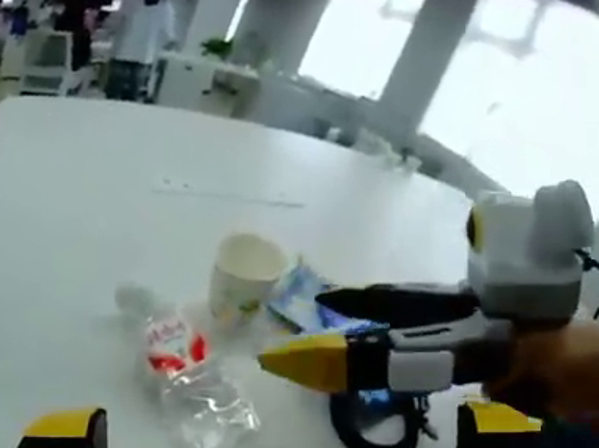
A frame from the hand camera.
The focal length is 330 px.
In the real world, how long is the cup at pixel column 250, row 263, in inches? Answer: My estimate is 3.5 inches.
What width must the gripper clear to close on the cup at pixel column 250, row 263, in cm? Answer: Just about 5.3 centimeters.
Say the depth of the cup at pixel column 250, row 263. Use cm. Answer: Estimated at 31.3 centimeters.
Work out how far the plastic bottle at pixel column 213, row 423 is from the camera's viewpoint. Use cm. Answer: Approximately 21.5 centimeters.
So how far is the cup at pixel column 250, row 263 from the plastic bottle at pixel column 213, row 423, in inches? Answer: roughly 6.0 inches
